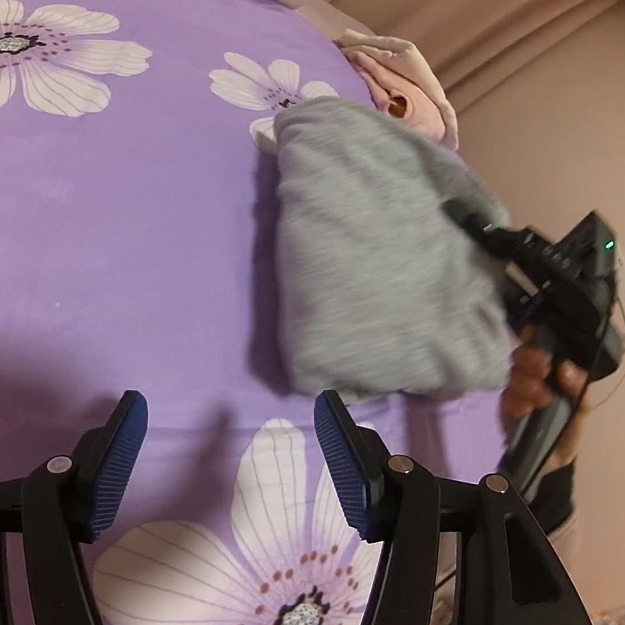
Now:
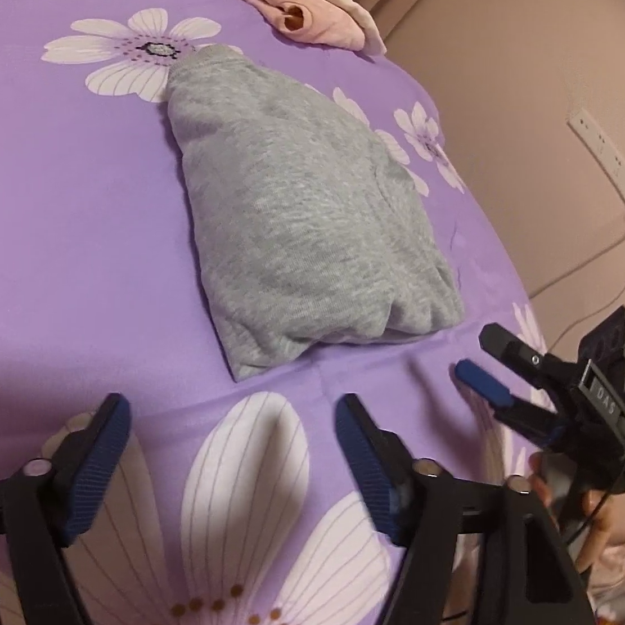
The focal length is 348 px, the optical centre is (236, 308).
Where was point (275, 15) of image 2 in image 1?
[382, 97]
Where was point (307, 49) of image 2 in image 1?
[399, 135]
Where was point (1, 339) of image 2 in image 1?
[227, 355]
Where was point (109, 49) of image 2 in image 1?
[261, 98]
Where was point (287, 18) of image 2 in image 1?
[391, 105]
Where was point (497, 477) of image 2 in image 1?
hidden
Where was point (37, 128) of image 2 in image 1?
[229, 173]
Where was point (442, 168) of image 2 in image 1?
hidden
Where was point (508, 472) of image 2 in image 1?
hidden
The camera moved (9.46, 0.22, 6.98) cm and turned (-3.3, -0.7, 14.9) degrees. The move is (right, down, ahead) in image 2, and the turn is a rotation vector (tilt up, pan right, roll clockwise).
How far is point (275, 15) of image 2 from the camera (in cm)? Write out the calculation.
Same point in image 1: (382, 97)
Lens distortion: too large to triangulate
Depth by eye ≈ 39.1 cm
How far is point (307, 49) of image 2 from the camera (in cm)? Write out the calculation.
Same point in image 1: (399, 135)
Lens distortion: too large to triangulate
Depth by eye ≈ 43.6 cm
